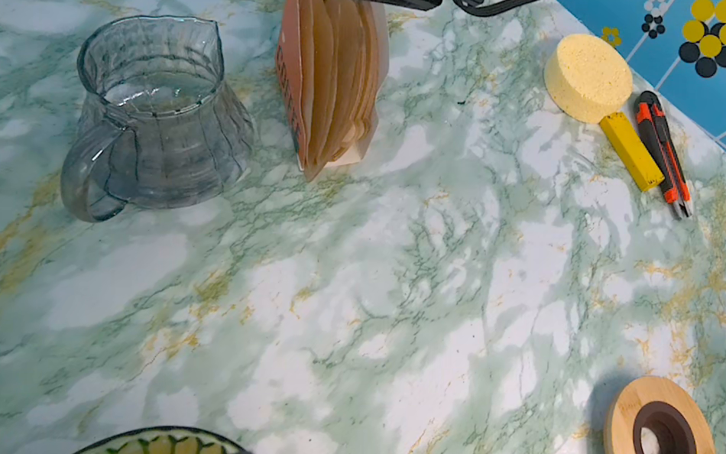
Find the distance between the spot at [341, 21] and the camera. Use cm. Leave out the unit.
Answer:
39.8
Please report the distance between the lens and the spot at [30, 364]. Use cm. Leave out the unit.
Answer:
37.9
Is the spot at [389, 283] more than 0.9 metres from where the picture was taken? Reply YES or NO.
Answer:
NO
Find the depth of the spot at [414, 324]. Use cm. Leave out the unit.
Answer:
41.6
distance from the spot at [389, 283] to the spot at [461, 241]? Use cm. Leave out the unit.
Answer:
7.5
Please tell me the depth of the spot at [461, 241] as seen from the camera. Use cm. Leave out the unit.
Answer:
45.2
